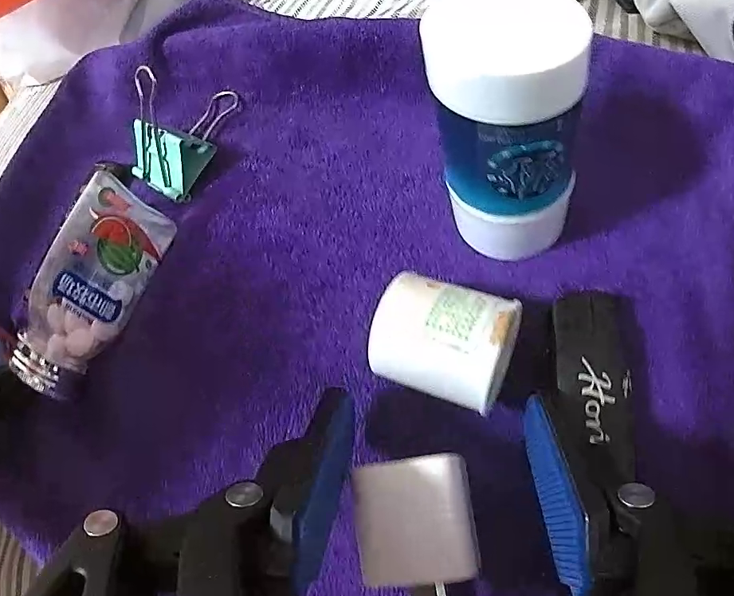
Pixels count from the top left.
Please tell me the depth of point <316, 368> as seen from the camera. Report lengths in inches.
5.6

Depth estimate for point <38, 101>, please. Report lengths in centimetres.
29.3

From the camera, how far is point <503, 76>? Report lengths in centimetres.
7.8

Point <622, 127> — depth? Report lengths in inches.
5.3

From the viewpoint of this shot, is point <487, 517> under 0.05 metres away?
no

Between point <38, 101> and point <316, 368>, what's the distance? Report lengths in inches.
13.0

